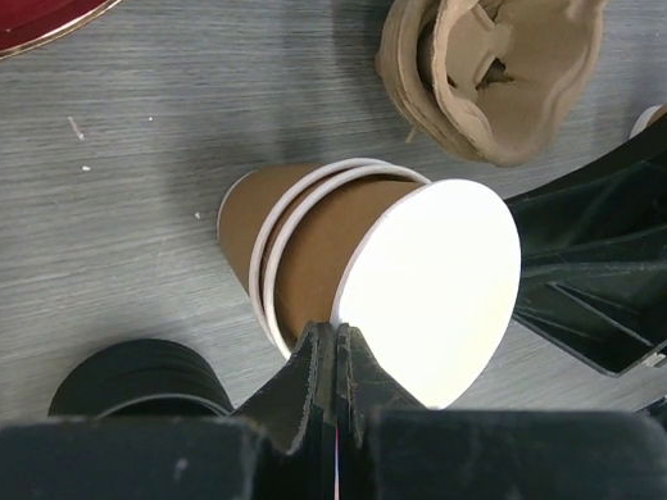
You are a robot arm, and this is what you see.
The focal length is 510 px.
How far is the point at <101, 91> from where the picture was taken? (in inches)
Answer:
The point at <101, 91> sits about 9.0 inches away.
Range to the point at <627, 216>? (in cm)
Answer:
I'd say 23.2 centimetres.
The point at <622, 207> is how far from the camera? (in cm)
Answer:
About 22.9 centimetres from the camera.
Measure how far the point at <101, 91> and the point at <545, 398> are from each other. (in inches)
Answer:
Looks like 16.7 inches.
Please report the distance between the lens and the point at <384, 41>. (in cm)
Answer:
I'd estimate 24.0 centimetres.
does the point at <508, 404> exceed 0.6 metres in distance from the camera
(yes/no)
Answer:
No
